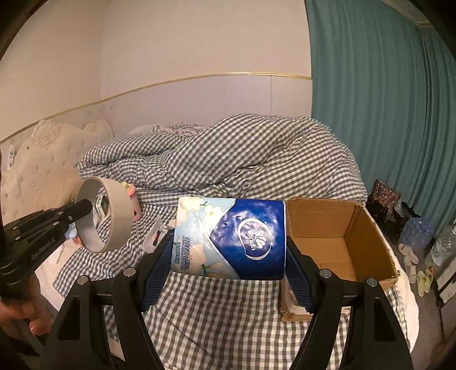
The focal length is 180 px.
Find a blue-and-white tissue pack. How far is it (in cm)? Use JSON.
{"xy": [225, 238], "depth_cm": 10.0}
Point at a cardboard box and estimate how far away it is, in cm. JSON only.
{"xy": [336, 231], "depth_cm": 45.9}
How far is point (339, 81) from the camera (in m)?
1.022
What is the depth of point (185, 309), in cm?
33.0
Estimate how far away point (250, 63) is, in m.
1.076
